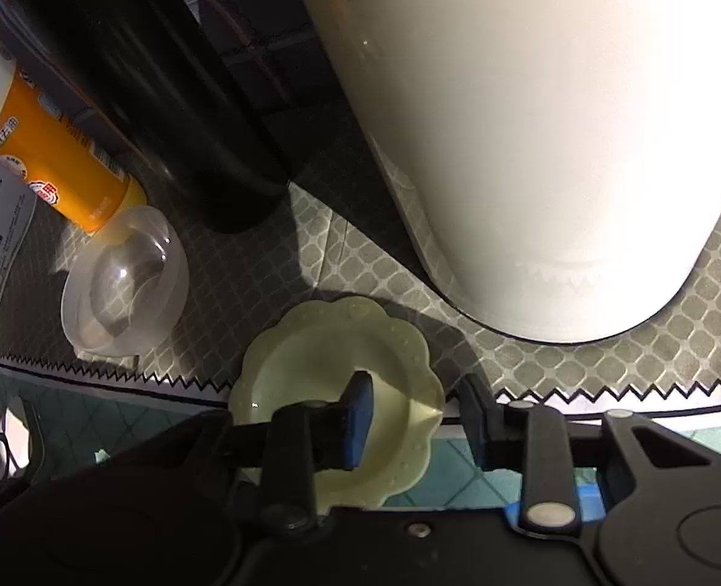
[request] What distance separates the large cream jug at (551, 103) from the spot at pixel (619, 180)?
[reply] ~3.0 cm
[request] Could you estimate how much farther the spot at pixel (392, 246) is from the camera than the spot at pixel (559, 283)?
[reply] ~8.1 cm
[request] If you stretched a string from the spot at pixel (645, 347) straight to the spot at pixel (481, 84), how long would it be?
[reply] ~13.4 cm
